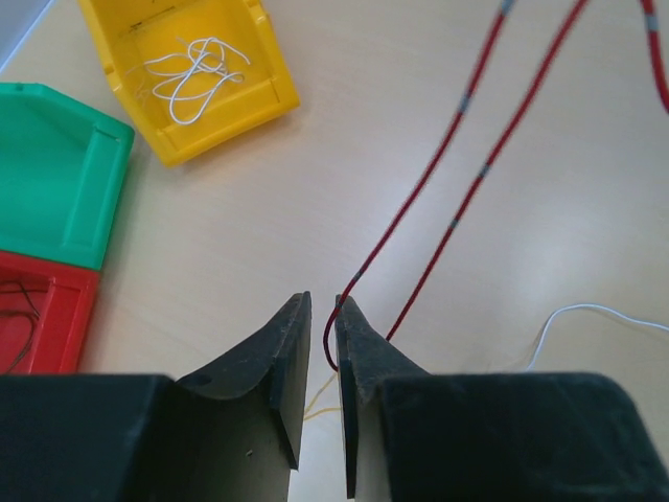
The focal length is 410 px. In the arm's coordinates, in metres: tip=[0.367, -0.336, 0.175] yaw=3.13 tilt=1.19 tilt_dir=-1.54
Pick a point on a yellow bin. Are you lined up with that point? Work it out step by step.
Yellow bin: pixel (136, 31)
Where the gripper would land if lowered vertically: (353, 340)
Gap right in the image ≈ -0.197 m
Gap up in the image ≈ 0.284 m
Image right, in the arm's axes = (cos(yaw), sin(yaw)) = (cos(3.13), sin(3.13)) = (-1.000, 0.012)
Image up, in the arm's axes = (-sin(yaw), cos(yaw)) = (-0.012, -1.000)
Move = gap right * image right + gap up * image up = -0.197 * (-1.000, 0.012) + 0.284 * (-0.012, -1.000) = (0.194, -0.286) m
New position = tip + move = (0.367, -0.336) + (0.194, -0.286) = (0.561, -0.622) m
Distance to move = sqrt(0.194^2 + (-0.286)^2) = 0.346 m
Lined up (within 0.02 m)? 0.346 >= 0.02, so no
